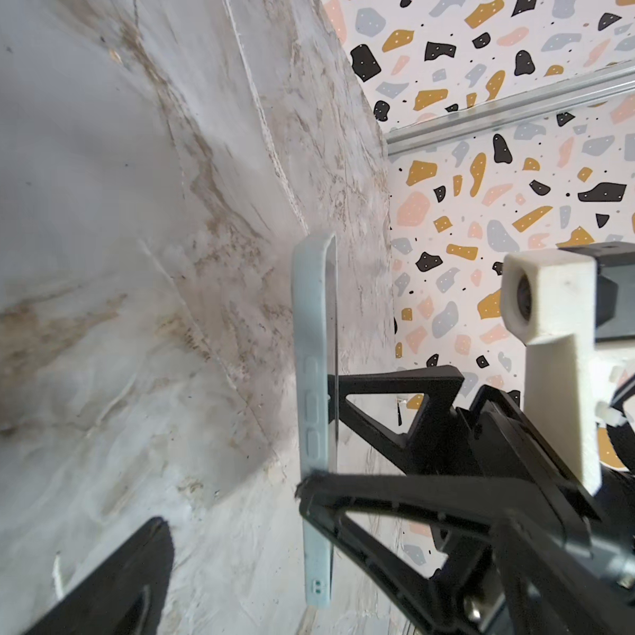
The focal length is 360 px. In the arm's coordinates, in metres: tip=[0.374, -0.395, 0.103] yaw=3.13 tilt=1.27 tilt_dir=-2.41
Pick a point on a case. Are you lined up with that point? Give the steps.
Case: pixel (314, 385)
Going straight down, the gripper lands at: (98, 513)
Error right in the picture ≈ 0.020 m
Error up in the picture ≈ 0.040 m
Picture right, in the arm's axes = (cos(yaw), sin(yaw)) = (cos(3.13), sin(3.13)) = (-1.000, 0.012)
Picture up, in the arm's axes = (-sin(yaw), cos(yaw)) = (-0.012, -1.000)
Move = error right * picture right + error up * picture up = 0.020 * (-1.000, 0.012) + 0.040 * (-0.012, -1.000) = (-0.020, -0.040) m
Goal = tip + move = (0.374, -0.395) + (-0.020, -0.040) = (0.354, -0.435) m
Length of the move = sqrt((-0.020)^2 + (-0.040)^2) = 0.045 m
Lined up (within 0.02 m)? 0.045 >= 0.02, so no
